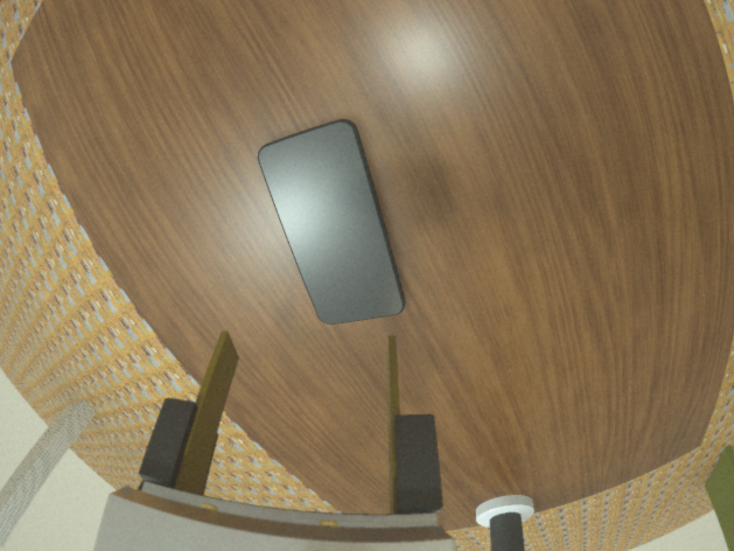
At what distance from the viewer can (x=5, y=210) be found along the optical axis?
42.64 inches

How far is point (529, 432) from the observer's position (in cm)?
32.8

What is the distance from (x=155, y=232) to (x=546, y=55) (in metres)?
0.339

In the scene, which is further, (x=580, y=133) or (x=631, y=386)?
(x=631, y=386)

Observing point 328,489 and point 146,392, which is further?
point 146,392

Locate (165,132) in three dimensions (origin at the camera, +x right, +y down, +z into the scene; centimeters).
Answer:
(-16.1, -11.4, 22.7)

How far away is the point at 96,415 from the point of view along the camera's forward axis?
1818mm

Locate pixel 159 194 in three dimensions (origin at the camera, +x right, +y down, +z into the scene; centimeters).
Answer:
(-17.7, -6.9, 25.3)

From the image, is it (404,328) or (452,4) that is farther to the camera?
(404,328)

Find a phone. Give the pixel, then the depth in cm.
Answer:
(333,222), 23.7 cm

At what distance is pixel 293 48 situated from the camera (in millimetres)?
190

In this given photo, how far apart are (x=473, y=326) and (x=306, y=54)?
0.780 feet

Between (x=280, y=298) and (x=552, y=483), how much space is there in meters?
0.446

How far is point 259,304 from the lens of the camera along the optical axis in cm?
29.1

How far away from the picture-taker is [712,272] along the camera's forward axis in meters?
0.209

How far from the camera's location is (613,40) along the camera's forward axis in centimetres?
15.1

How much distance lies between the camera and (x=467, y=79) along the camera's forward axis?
18.6 cm

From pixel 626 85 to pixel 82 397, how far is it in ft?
9.396
